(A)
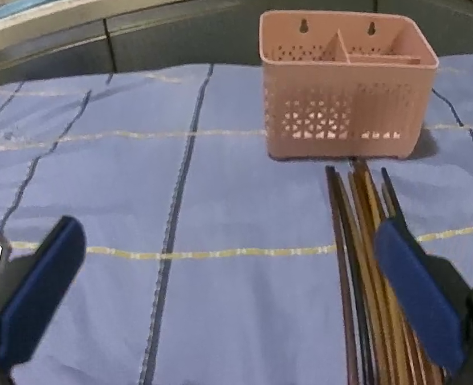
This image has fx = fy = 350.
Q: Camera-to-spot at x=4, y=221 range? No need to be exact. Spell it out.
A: twenty-eight centimetres
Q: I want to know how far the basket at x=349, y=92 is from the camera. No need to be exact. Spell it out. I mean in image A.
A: twenty-eight centimetres
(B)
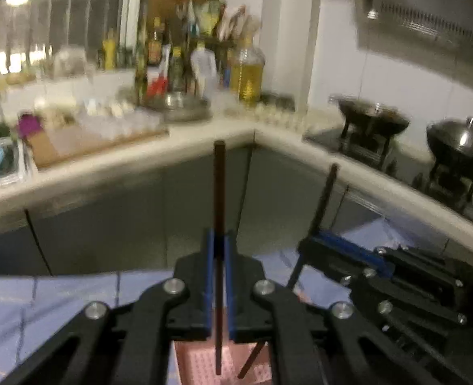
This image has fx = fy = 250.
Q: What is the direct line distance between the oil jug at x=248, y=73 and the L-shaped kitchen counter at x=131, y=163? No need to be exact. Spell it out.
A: sixty-seven centimetres
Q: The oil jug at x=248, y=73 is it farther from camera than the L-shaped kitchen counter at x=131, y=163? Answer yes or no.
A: yes
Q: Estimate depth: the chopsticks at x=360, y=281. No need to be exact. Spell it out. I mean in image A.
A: twenty-four centimetres
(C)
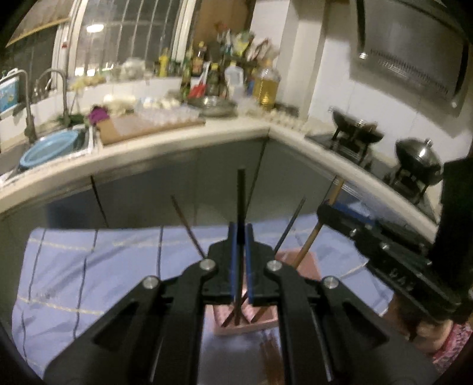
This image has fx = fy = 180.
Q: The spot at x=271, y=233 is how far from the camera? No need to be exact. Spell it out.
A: forty-three centimetres
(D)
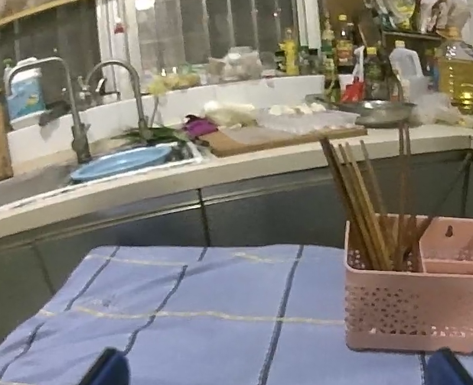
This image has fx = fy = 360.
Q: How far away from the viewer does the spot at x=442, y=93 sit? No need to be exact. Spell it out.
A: one hundred five centimetres
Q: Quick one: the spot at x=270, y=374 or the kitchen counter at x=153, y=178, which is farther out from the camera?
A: the kitchen counter at x=153, y=178
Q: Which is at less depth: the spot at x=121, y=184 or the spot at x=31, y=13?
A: the spot at x=121, y=184
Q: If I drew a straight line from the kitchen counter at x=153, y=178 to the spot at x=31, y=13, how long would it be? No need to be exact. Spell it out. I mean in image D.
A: ninety-two centimetres
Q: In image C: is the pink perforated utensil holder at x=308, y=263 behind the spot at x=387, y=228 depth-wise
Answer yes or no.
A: yes
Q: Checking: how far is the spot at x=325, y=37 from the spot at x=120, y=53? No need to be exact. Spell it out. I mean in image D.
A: seventy-six centimetres
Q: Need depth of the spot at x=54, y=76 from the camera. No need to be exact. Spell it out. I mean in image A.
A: sixty centimetres
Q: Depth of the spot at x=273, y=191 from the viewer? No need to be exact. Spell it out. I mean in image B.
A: ninety centimetres
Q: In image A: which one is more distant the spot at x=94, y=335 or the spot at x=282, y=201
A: the spot at x=282, y=201
